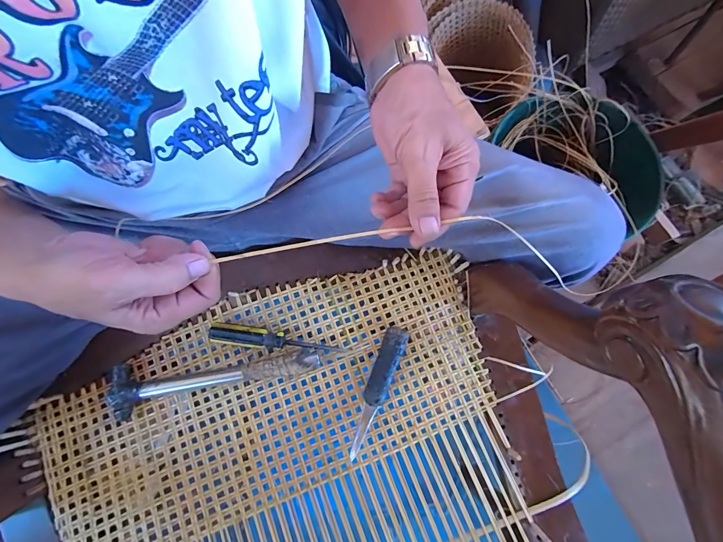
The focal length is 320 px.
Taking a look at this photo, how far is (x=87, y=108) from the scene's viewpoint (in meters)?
0.238

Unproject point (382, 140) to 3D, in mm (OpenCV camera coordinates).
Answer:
(18, -108, 269)

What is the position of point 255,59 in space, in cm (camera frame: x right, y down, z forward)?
(-6.6, -13.3, 20.3)

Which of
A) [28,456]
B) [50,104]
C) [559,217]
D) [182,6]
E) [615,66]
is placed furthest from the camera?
[615,66]

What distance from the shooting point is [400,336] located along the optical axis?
0.385 m

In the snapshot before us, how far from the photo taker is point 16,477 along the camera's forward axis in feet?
1.097

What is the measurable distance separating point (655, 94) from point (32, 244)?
1511mm

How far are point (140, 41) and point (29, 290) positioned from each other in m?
0.181

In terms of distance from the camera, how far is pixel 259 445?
1.209 ft

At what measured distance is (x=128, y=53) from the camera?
0.670 ft

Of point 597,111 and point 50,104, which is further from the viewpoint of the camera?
point 597,111

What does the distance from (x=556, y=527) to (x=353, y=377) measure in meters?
0.270

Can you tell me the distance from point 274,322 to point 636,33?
105.8 cm

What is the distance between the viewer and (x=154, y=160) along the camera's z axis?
0.276 meters

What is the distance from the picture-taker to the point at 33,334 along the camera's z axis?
351mm

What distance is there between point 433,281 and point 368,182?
0.501ft

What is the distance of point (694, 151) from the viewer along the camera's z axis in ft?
3.383

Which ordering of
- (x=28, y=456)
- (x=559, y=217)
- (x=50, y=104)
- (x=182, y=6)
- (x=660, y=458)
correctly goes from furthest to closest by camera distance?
(x=660, y=458) > (x=28, y=456) > (x=559, y=217) > (x=50, y=104) > (x=182, y=6)

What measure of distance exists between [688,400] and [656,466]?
0.856 m

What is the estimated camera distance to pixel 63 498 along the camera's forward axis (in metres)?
0.351

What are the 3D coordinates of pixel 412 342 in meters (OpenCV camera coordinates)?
(0.062, 0.087, 0.399)

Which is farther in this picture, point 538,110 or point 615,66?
point 615,66

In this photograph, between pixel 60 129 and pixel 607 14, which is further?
pixel 607 14
